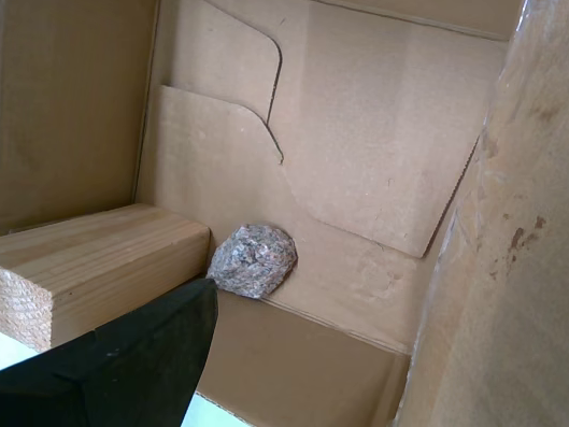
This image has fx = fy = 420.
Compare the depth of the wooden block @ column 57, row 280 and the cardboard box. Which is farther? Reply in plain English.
The cardboard box is farther.
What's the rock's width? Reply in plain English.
Roughly 46 millimeters.
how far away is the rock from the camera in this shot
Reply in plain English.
Close to 264 millimeters.
